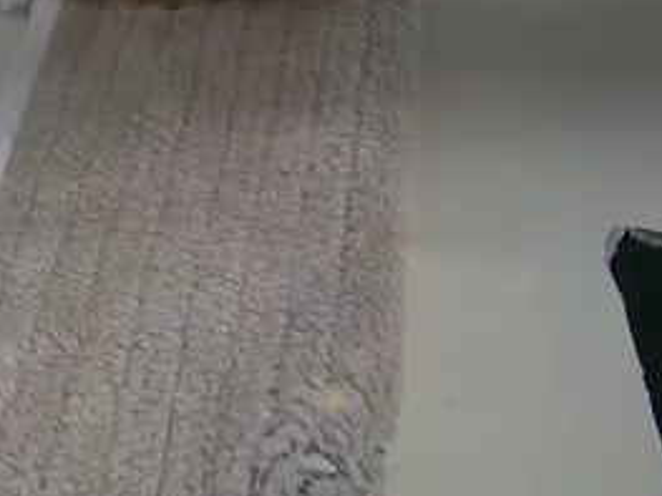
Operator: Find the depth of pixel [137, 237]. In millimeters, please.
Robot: Depth: 238 millimeters.
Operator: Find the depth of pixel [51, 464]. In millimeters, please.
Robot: Depth: 206 millimeters.
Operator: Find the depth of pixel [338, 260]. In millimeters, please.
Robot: Depth: 238 millimeters.
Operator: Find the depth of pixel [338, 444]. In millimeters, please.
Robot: Depth: 211 millimeters.
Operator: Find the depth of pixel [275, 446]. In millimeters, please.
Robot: Depth: 210 millimeters.
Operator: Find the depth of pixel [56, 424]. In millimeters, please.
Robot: Depth: 211 millimeters.
